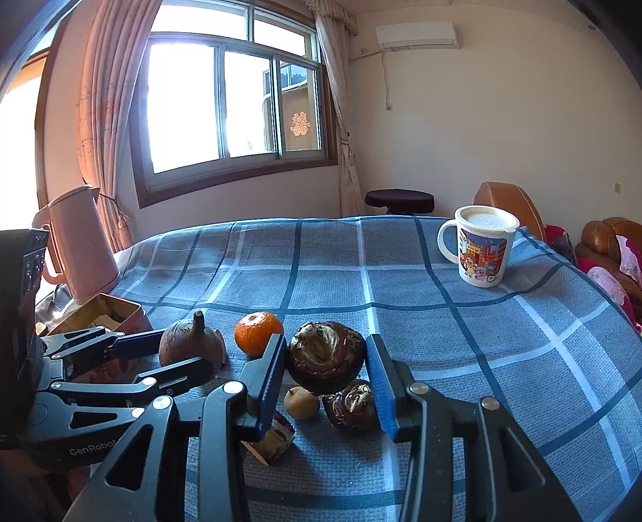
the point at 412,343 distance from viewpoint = 22.5 cm
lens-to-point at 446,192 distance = 205.2 cm
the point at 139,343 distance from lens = 14.5 cm
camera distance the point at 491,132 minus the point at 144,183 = 61.3 cm
